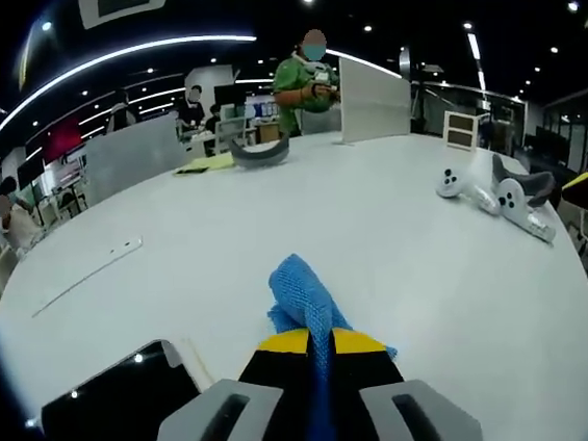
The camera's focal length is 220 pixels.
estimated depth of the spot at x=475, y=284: 15 cm
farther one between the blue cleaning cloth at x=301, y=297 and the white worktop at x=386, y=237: The white worktop
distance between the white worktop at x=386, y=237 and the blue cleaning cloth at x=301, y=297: 15 cm
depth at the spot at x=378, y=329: 13 cm
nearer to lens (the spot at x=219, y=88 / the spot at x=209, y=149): The spot at x=209, y=149
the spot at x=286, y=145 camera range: 58 cm
